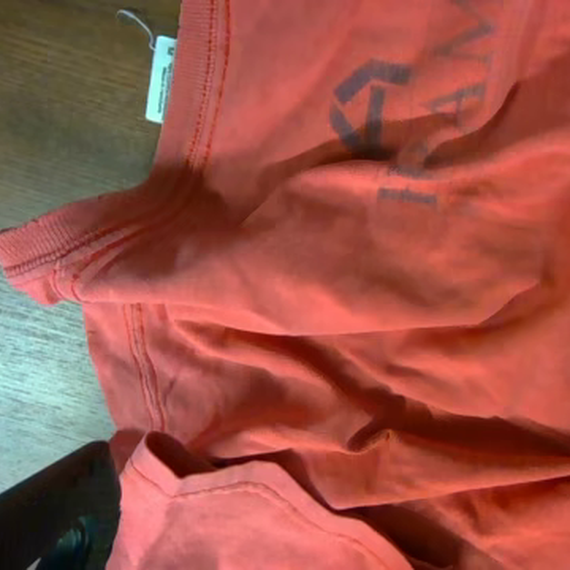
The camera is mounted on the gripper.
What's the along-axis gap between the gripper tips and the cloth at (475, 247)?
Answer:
0.115 metres
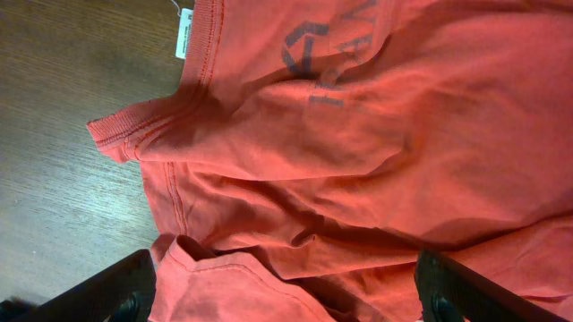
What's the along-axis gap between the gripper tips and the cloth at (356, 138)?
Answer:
0.110 metres
